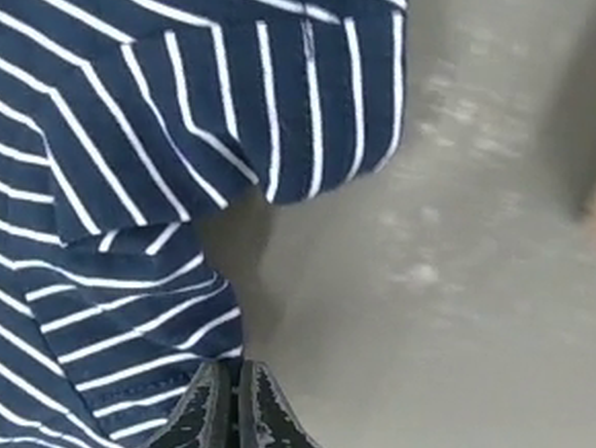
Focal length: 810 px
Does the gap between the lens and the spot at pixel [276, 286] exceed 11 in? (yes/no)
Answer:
No.
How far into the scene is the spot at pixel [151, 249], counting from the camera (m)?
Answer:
0.137 m from the camera.
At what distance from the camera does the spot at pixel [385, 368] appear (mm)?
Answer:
Roughly 157 mm.
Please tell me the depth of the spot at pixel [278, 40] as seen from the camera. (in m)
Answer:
Approximately 0.128 m.
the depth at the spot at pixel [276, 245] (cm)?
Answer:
14.8 cm, roughly.
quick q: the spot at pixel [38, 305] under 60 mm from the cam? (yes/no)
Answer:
No.
